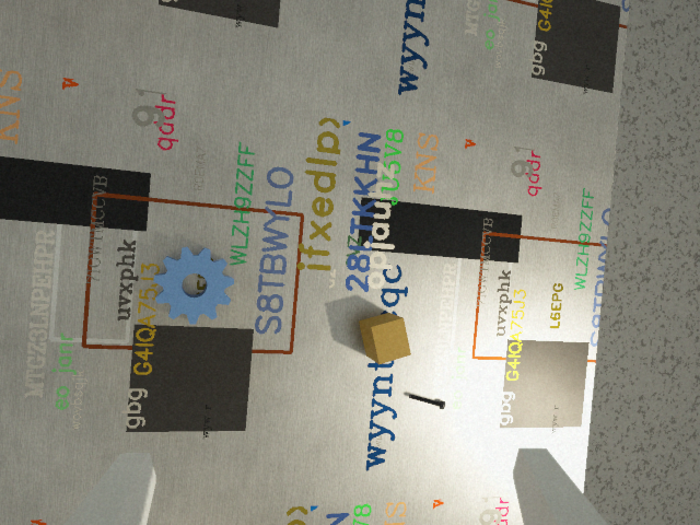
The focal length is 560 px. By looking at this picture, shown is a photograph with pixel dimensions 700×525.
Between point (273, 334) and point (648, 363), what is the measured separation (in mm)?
1404

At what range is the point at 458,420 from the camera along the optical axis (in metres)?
0.386

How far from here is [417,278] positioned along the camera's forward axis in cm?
37.3

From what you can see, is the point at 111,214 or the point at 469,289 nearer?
the point at 111,214

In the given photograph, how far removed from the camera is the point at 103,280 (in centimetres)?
31.8

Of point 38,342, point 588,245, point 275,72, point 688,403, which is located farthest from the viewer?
point 688,403

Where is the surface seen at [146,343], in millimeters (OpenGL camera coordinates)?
(-119, -47, -326)

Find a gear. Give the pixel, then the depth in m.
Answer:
(197, 301), 0.318 m

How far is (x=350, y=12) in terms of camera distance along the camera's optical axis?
0.352 m

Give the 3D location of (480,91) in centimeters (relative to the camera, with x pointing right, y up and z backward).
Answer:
(8.8, 11.6, -38.0)

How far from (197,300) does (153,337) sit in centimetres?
3.7

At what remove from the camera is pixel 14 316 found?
307 millimetres

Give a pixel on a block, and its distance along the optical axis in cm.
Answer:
[385, 338], 34.1 cm

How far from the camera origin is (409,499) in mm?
378

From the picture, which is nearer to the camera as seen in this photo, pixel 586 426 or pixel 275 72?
pixel 275 72

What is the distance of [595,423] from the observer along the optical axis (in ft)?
4.673

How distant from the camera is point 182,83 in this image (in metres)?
0.326

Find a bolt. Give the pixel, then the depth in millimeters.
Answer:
(434,403), 376 millimeters

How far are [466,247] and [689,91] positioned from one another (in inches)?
55.69

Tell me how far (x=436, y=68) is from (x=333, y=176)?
10.2 centimetres
